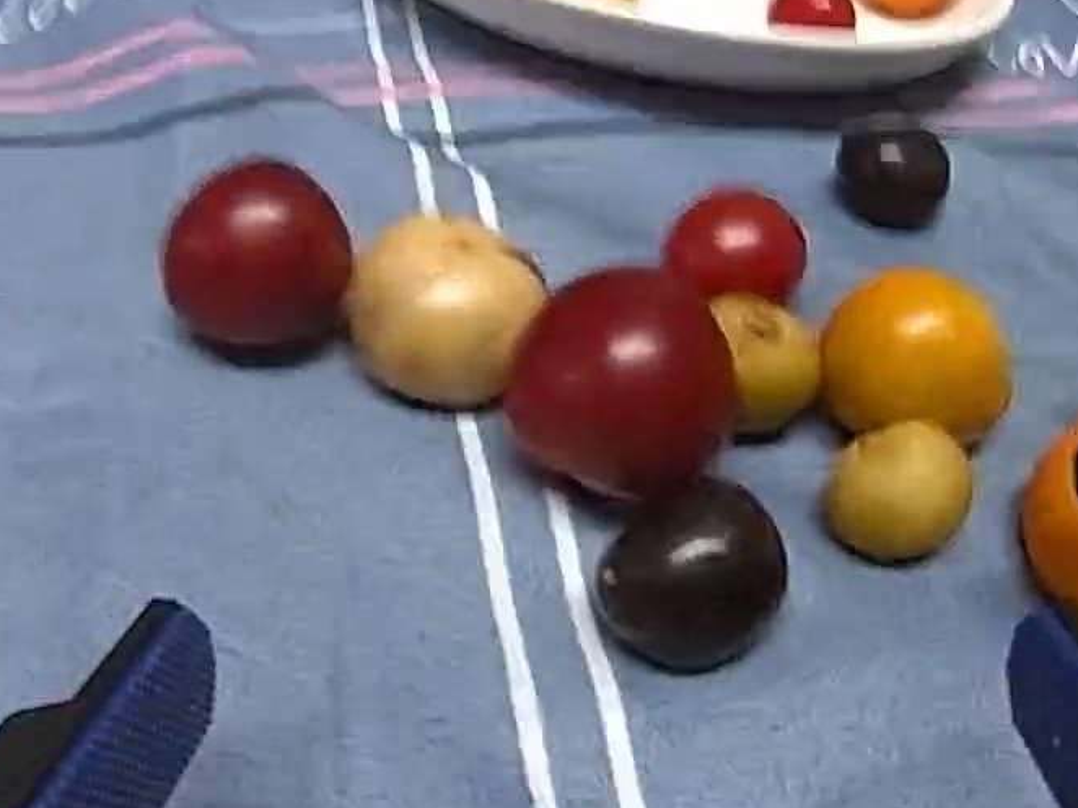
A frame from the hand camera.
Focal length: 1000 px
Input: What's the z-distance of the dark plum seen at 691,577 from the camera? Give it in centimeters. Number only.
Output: 15
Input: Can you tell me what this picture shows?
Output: Several round, fruit-like objects in red, yellow, orange and near-black lie on a blue-grey cloth between two dark blue gripper fingers, with part of a white dish at the top.
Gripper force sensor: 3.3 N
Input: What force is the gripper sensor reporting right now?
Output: The gripper force sensor is reporting 3.3 N.
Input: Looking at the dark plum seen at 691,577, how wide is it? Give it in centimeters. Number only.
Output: 3
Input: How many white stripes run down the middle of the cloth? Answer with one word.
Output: Two
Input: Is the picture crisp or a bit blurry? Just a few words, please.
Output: A bit soft and blurry
